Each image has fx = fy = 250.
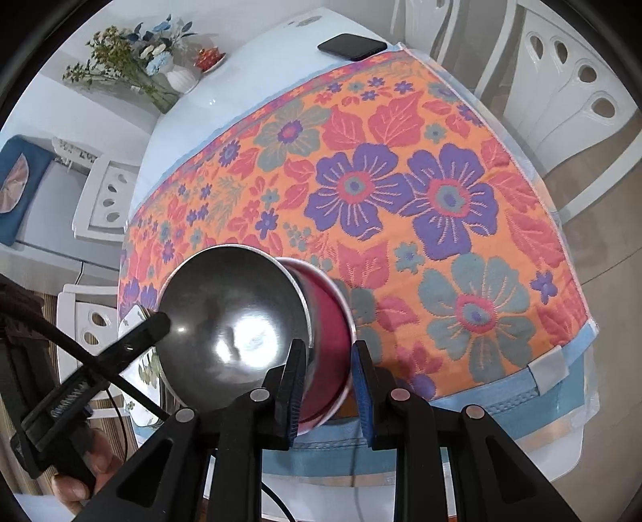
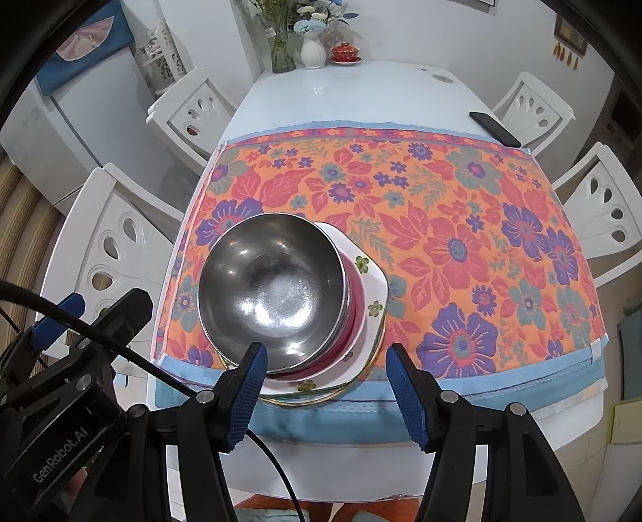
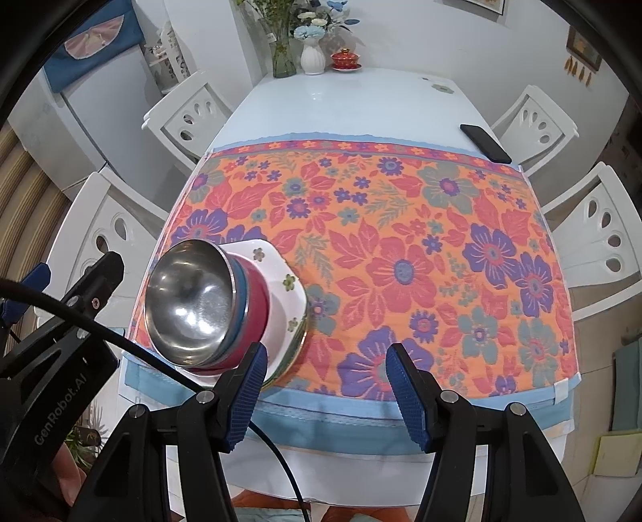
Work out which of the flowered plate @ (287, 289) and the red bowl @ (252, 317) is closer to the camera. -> The red bowl
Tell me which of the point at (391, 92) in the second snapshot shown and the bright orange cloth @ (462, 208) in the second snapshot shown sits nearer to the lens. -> The bright orange cloth @ (462, 208) in the second snapshot shown
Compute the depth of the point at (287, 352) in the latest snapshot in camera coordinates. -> 25 cm
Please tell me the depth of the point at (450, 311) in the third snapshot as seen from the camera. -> 30 cm
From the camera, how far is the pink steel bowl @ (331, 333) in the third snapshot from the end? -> 14 cm
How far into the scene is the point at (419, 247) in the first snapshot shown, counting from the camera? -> 20 cm
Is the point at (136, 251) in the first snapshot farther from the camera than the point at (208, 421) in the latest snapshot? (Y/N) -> Y
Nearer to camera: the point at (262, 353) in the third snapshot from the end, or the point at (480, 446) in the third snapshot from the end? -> The point at (480, 446) in the third snapshot from the end
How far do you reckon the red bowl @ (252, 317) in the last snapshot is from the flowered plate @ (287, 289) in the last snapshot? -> 9 cm
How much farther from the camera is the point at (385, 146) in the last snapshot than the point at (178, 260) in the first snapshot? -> 10 cm
